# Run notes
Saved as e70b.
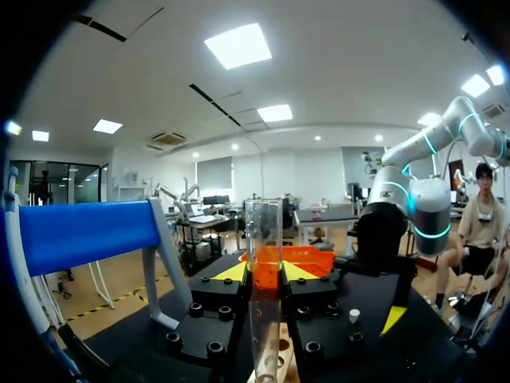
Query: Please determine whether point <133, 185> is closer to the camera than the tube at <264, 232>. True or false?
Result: false
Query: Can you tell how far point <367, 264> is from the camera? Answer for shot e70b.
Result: approximately 0.20 m
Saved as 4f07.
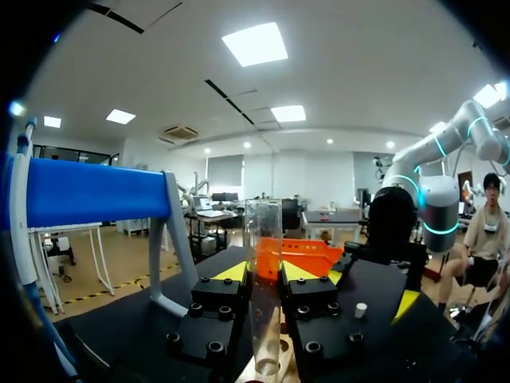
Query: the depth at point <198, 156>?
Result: approximately 5.63 m
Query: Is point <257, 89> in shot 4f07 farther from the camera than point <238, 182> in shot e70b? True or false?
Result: false
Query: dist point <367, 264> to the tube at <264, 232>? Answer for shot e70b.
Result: approximately 0.21 m
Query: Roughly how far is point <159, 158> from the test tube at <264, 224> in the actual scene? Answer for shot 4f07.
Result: approximately 5.48 m
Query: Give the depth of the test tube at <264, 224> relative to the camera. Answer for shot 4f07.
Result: approximately 0.09 m
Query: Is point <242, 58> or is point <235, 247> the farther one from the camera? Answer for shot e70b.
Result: point <235, 247>
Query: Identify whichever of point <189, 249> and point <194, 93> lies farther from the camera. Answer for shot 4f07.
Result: point <194, 93>
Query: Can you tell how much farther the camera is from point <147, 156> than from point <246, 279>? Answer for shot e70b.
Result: approximately 4.03 m
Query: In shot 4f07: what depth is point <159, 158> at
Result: approximately 4.37 m
